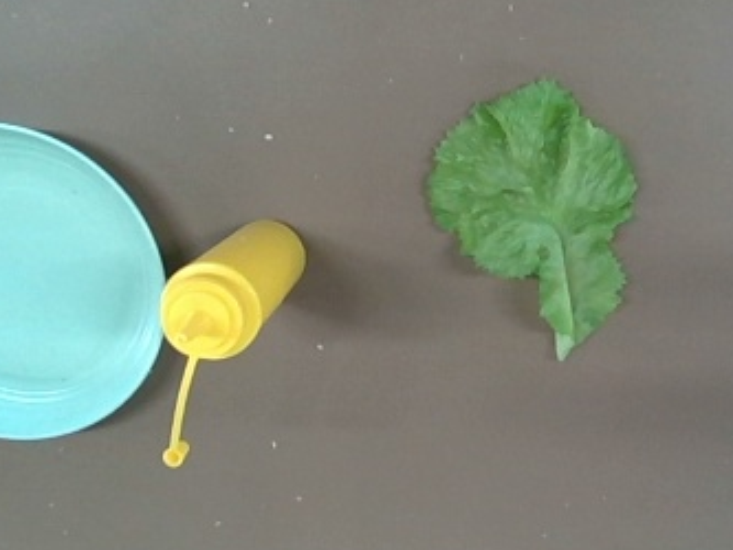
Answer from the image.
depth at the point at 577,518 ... 56.7 cm.
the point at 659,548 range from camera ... 56.6 cm.
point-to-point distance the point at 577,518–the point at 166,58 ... 39.7 cm.
